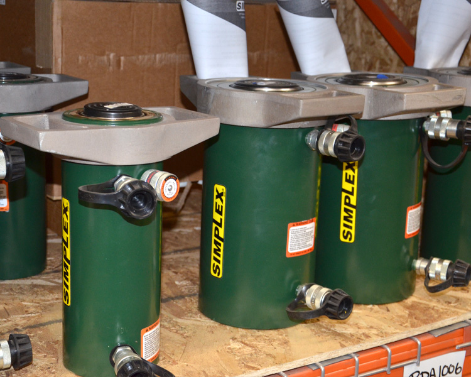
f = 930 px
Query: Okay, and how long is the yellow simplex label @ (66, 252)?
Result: 139 millimetres
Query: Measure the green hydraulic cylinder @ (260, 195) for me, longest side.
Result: 356 millimetres
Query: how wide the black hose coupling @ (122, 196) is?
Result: 46 millimetres
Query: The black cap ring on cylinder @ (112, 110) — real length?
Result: 76 millimetres
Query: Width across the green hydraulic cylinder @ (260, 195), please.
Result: 163 millimetres
